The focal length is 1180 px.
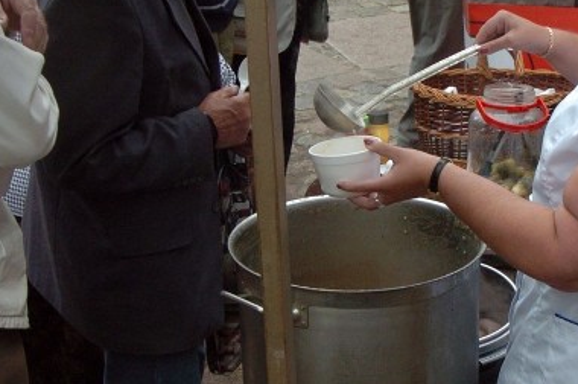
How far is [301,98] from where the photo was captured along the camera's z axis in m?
6.73

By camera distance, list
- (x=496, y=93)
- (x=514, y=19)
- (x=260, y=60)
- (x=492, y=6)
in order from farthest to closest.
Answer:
(x=492, y=6)
(x=496, y=93)
(x=514, y=19)
(x=260, y=60)

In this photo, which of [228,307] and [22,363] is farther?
[228,307]

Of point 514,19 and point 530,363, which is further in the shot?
point 514,19

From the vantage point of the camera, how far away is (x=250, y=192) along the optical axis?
136 inches

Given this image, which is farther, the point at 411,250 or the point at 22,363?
the point at 411,250

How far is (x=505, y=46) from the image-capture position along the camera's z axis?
8.52 feet

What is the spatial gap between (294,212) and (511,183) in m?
0.86

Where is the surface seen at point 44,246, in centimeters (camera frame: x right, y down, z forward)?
(-54, 12, 265)

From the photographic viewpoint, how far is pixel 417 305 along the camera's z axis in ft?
7.27

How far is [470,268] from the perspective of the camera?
2.31 m

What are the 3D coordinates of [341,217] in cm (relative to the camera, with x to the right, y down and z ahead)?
(12, 6, 264)

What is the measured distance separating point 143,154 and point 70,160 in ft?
0.47

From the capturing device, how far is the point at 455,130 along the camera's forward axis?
3566 millimetres

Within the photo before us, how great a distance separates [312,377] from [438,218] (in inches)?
20.0

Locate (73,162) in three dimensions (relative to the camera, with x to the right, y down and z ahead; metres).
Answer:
(-0.42, -0.06, 2.35)

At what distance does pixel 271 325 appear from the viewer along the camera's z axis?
1.67 metres

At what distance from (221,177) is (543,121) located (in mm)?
893

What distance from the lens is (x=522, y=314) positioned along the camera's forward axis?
6.86 ft

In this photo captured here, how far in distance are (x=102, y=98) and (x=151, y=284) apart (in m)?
0.41

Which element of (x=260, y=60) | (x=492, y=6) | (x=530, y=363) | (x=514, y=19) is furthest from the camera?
(x=492, y=6)

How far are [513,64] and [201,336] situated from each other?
2207 mm

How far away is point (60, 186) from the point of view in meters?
2.45
